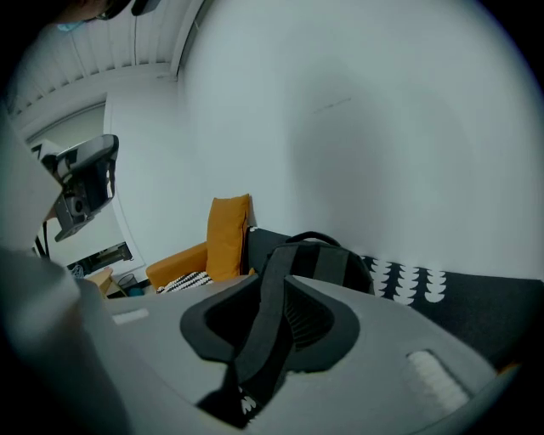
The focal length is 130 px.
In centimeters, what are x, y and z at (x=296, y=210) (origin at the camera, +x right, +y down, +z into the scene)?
(7.4, -1.5, 40.9)

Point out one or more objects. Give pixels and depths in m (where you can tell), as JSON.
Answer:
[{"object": "shoulder strap", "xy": [269, 330]}, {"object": "backpack", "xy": [327, 258], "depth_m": 0.245}]

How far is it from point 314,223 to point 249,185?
337 mm

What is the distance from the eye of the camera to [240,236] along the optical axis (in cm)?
55.9

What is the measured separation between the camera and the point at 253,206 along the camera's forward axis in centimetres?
58.9

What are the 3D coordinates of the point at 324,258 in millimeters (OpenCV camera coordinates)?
(106, 91, 250)

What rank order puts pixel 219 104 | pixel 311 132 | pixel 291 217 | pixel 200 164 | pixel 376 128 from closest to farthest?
pixel 376 128 < pixel 311 132 < pixel 291 217 < pixel 219 104 < pixel 200 164

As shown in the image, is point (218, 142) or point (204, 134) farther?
point (204, 134)

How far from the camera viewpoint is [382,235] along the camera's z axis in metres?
0.23

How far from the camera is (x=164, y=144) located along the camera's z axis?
3.568 feet

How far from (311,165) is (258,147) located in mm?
230

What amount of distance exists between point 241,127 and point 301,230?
1.573ft

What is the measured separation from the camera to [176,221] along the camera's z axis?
1286 millimetres

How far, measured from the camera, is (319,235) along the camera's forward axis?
0.36 m

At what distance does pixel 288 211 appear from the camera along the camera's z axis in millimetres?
437

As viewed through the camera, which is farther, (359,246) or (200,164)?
(200,164)

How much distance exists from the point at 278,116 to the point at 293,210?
299mm

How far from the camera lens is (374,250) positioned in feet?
0.84
